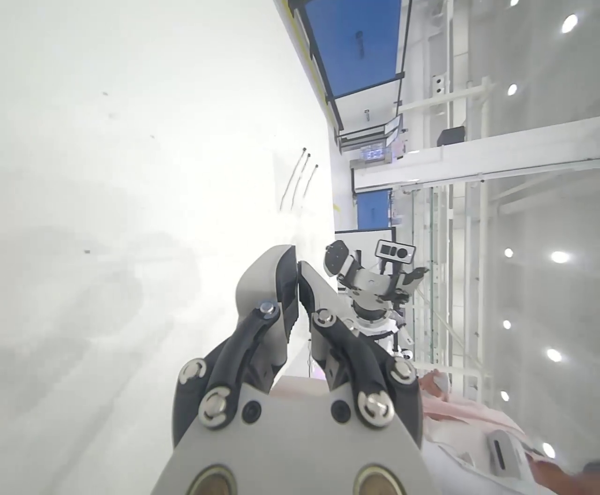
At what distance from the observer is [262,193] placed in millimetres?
293

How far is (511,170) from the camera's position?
236.0 cm

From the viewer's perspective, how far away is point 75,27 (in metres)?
0.102

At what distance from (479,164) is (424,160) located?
2.044 feet

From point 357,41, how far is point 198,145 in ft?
8.665

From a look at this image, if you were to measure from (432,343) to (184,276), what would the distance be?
5210 mm

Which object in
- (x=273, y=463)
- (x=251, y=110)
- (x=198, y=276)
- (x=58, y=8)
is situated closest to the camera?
(x=273, y=463)

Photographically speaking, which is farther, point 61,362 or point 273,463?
point 61,362

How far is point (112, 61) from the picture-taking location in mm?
117

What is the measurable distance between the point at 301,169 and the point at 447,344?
504.8cm

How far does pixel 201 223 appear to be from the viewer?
18.7cm

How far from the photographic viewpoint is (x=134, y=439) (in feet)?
0.446

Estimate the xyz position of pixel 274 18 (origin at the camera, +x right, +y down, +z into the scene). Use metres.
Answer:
(-0.023, -0.343, 0.312)

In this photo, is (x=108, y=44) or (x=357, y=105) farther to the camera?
(x=357, y=105)

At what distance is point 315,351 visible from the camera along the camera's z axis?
0.295 ft

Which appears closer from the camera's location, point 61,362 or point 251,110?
point 61,362

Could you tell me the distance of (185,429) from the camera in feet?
0.194

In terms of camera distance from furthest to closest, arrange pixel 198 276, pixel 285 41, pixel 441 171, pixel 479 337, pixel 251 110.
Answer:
1. pixel 479 337
2. pixel 441 171
3. pixel 285 41
4. pixel 251 110
5. pixel 198 276

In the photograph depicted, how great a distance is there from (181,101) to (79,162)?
9.3 cm

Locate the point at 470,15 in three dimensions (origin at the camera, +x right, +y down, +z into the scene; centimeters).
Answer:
(257.5, -332.1, 298.8)

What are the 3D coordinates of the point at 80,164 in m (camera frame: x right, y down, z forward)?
(-0.106, -0.042, 0.106)

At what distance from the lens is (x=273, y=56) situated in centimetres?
31.3

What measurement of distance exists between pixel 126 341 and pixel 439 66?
473.4 cm
